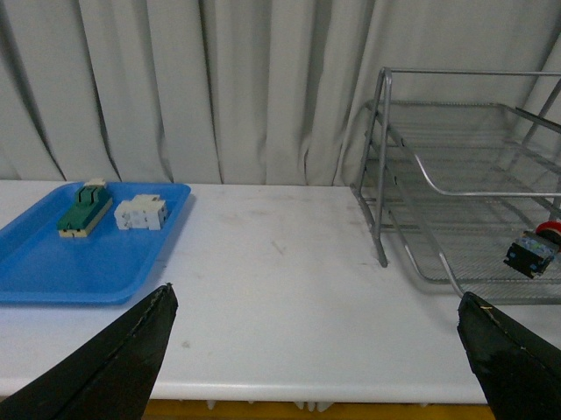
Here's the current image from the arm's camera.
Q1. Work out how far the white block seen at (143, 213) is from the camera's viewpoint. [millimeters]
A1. Approximately 580 millimeters

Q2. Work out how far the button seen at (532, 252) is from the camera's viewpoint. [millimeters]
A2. Approximately 349 millimeters

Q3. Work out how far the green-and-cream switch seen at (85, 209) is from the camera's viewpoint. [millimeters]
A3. Approximately 591 millimeters

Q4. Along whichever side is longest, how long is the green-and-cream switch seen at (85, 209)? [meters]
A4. Approximately 0.118 meters

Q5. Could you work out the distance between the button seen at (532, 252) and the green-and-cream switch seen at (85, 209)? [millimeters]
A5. Approximately 634 millimeters

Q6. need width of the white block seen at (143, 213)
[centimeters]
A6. Approximately 8.4 centimeters

